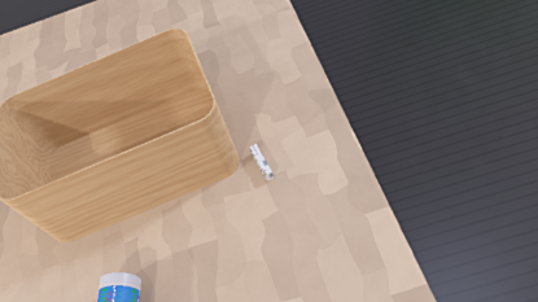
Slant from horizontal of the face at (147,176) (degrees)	90°
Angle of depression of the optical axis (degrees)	53°
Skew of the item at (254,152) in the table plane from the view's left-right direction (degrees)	65°
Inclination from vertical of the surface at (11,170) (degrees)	0°
